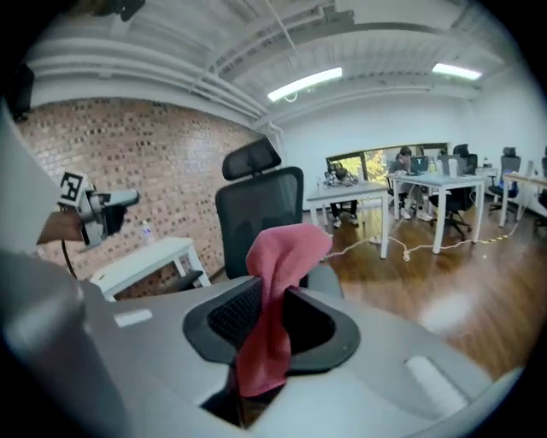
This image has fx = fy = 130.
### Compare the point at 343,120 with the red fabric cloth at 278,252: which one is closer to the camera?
the red fabric cloth at 278,252

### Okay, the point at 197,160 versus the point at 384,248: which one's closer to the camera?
the point at 384,248

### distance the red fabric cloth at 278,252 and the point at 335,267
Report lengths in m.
1.37 metres

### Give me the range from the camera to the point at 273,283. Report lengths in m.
0.10 metres

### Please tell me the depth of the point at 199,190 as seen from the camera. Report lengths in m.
1.45 metres

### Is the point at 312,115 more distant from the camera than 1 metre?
yes

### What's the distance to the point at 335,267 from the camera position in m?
1.21 metres

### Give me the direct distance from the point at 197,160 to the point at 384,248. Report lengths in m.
2.36 metres

